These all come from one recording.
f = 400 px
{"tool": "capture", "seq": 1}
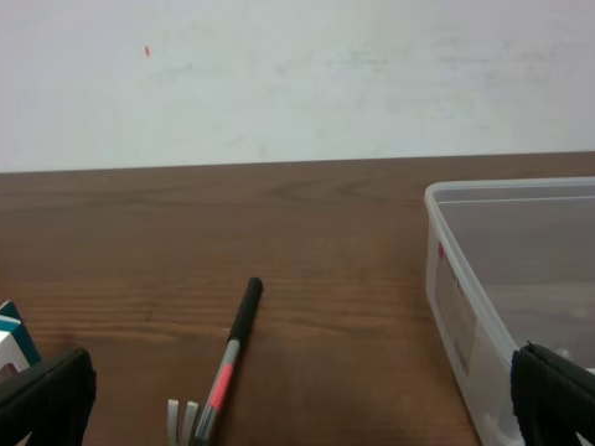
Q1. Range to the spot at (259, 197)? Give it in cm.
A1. 52.7

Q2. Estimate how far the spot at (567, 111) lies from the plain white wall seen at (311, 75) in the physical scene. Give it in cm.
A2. 36.2

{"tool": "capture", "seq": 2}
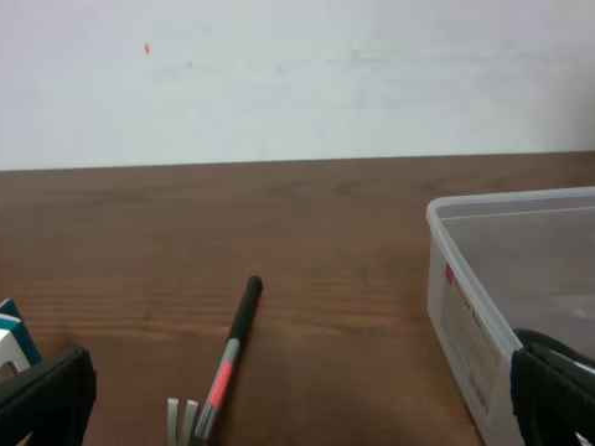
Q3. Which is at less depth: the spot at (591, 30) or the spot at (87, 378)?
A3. spot at (87, 378)

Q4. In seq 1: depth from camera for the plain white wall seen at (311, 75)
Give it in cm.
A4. 53.6

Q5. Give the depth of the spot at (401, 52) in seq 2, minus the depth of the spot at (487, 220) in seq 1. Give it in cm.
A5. 20.3

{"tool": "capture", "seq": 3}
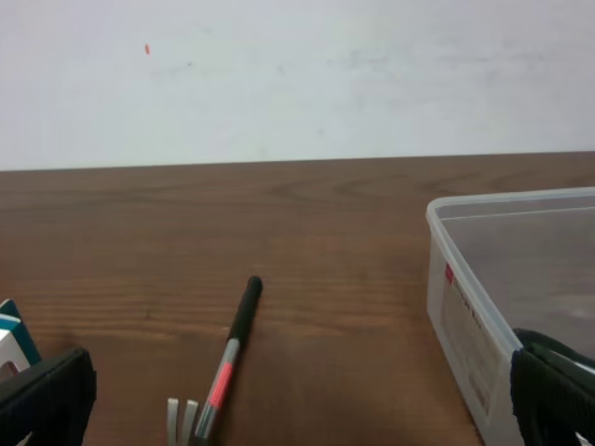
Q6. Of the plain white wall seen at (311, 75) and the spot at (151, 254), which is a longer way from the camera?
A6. plain white wall seen at (311, 75)

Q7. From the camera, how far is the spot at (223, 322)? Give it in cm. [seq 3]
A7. 34.4

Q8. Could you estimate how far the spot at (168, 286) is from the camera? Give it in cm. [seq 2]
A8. 38.7

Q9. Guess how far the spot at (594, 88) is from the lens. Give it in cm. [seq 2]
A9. 52.9

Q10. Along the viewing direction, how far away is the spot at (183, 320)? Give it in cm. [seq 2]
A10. 34.8

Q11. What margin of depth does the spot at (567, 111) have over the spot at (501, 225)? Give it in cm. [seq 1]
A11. 22.9

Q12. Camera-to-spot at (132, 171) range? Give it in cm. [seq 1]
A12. 61.4

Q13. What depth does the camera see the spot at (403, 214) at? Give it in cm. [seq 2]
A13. 47.1

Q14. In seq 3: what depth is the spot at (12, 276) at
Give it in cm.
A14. 41.1

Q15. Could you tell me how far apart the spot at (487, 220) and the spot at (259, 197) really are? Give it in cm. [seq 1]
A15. 29.4

